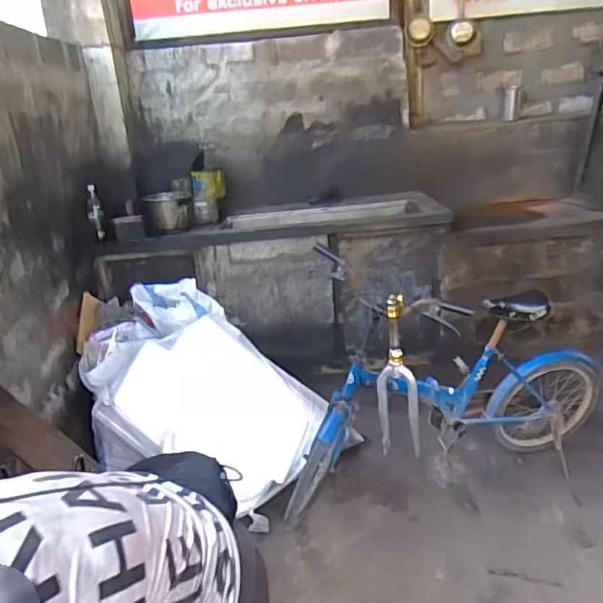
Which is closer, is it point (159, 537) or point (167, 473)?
point (159, 537)

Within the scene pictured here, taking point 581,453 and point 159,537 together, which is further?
point 581,453

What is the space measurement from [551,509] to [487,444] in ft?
1.202

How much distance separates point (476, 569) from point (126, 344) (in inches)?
65.26

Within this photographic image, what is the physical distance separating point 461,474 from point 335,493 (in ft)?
1.741

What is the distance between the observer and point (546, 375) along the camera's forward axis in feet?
7.253

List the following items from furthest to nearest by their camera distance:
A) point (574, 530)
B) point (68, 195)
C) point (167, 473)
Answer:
point (68, 195), point (574, 530), point (167, 473)

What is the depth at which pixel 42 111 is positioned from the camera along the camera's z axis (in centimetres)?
242.4

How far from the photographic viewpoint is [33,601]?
1.929 ft

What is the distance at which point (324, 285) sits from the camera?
2.958m

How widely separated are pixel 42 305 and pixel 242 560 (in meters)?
1.669

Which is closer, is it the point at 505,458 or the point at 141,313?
the point at 505,458

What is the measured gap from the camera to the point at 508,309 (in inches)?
75.69

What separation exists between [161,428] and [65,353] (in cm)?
59.6

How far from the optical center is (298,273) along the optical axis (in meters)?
2.926

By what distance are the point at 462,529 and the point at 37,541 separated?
5.795 ft

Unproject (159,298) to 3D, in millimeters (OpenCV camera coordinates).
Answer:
(-698, -12, 2700)

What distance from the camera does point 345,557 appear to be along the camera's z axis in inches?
75.05

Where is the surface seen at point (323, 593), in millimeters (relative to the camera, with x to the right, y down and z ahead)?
(72, 956, 1793)

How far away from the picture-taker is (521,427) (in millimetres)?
2285

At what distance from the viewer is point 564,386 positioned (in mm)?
2242

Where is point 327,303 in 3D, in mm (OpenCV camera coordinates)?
(143, 10, 2968)

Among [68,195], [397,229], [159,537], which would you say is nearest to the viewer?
[159,537]
